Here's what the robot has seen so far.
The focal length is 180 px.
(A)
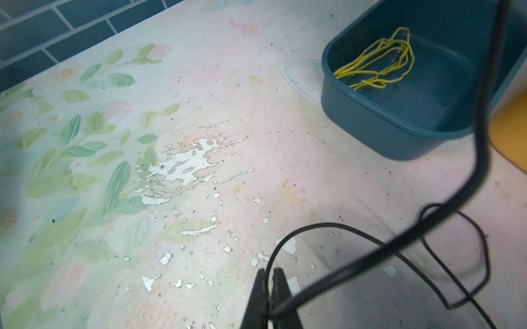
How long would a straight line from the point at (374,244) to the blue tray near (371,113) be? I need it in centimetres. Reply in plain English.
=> The distance is about 12.2 centimetres.
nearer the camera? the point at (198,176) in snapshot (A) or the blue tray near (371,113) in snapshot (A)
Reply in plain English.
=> I'd say the blue tray near (371,113) in snapshot (A).
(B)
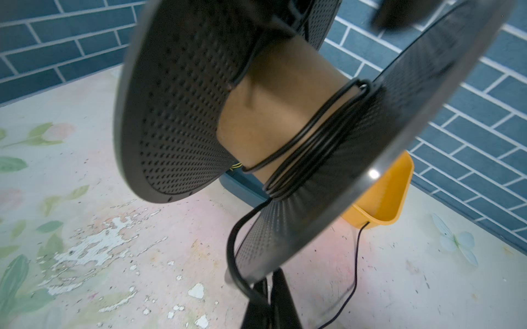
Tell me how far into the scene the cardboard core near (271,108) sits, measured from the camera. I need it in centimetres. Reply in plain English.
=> That's 9.8 centimetres.
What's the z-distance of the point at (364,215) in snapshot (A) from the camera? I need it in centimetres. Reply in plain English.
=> Maybe 20.0 centimetres.
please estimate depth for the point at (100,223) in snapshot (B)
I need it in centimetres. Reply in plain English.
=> The point at (100,223) in snapshot (B) sits about 27.9 centimetres away.
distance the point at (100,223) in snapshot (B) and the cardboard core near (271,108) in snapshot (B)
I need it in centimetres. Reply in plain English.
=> About 32.9 centimetres, straight-line.
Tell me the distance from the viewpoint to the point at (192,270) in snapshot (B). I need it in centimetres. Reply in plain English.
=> About 27.4 centimetres from the camera.
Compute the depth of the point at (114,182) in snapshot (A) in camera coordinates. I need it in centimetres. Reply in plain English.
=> It's roughly 23.1 centimetres from the lens.
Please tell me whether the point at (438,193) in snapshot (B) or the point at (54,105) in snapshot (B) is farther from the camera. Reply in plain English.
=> My answer is the point at (438,193) in snapshot (B).
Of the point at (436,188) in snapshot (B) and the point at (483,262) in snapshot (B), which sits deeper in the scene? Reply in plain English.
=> The point at (436,188) in snapshot (B).
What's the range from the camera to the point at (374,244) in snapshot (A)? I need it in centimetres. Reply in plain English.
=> 18.8 centimetres or so.
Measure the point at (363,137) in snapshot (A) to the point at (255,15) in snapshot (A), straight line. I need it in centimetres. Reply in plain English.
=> It's about 32.1 centimetres.
